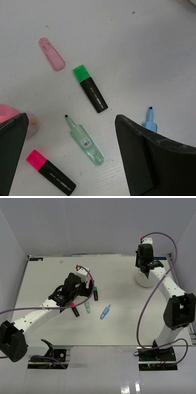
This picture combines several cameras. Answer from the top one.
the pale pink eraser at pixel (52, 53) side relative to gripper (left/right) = Left.
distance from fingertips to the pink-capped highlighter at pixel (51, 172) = 19.1 cm.
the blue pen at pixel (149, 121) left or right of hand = Right.
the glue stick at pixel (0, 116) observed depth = 20.0 cm.
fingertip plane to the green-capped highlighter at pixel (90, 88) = 14.2 cm.
